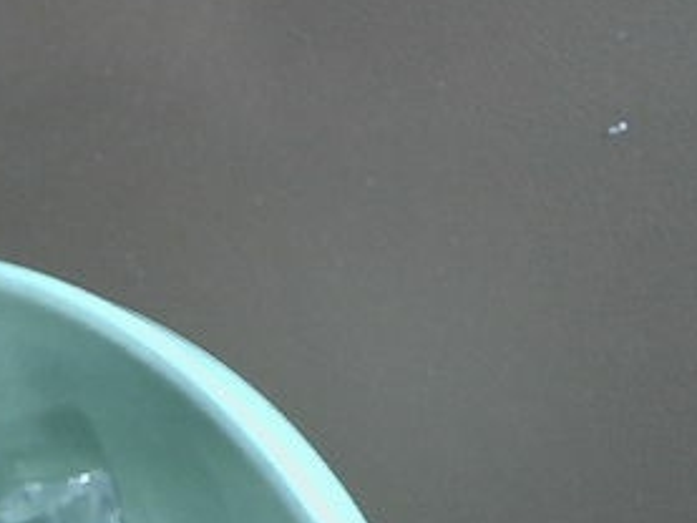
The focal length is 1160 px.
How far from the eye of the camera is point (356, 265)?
7.53 inches

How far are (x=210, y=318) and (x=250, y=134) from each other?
32 mm

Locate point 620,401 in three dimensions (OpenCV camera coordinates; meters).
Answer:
(0.042, 0.021, 0.183)

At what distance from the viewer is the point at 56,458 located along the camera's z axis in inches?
7.28

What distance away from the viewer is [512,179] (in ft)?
0.60

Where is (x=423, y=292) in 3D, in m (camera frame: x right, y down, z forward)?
(0.012, 0.005, 0.189)

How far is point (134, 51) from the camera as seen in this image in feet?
0.65

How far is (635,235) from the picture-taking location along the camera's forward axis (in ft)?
0.59

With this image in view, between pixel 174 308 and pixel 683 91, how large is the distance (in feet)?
0.29

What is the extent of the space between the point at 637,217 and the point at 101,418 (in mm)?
89

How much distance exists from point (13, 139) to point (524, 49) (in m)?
0.09

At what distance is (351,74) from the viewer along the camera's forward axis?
18.9cm

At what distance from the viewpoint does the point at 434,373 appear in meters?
0.19

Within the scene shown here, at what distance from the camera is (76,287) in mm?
203

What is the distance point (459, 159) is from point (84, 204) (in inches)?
2.58

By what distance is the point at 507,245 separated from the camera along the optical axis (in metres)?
0.18

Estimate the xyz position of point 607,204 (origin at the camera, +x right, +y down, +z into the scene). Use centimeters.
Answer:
(4.0, -0.9, 18.2)

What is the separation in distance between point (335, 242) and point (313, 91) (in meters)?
0.03
